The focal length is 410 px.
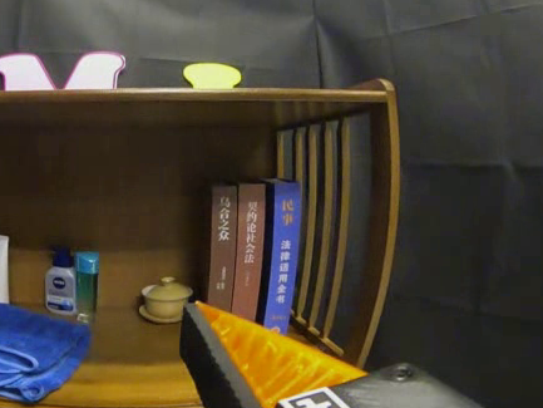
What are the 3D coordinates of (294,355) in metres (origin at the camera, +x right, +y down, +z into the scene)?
(0.012, 0.053, 0.121)

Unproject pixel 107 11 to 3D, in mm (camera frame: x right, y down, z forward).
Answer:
(-415, -608, 948)

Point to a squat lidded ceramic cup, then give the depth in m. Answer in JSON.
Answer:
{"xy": [166, 300], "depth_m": 0.625}

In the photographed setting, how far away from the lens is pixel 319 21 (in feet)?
4.016

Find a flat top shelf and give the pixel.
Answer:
[131, 108]

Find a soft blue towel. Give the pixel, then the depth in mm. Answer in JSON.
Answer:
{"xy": [30, 352], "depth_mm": 388}

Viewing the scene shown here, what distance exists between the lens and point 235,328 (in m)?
0.140

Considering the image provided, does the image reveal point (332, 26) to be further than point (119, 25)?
Yes

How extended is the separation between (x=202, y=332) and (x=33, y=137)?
0.635 metres

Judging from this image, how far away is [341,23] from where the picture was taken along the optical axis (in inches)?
46.15

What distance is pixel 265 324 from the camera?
598mm

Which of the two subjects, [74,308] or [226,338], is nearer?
[226,338]

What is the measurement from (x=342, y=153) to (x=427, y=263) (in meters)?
0.606

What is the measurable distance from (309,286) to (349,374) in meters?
0.541

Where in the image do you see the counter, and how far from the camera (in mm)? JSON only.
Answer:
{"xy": [142, 378], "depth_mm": 468}

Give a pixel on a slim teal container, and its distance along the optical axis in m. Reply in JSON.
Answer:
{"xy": [88, 281], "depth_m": 0.597}

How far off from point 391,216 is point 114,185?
46.2 cm

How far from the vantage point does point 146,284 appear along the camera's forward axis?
704mm

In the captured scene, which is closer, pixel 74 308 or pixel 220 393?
pixel 220 393

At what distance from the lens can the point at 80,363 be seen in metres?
0.474

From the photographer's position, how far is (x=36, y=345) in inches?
15.90

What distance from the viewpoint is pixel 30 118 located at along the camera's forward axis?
43.3 centimetres
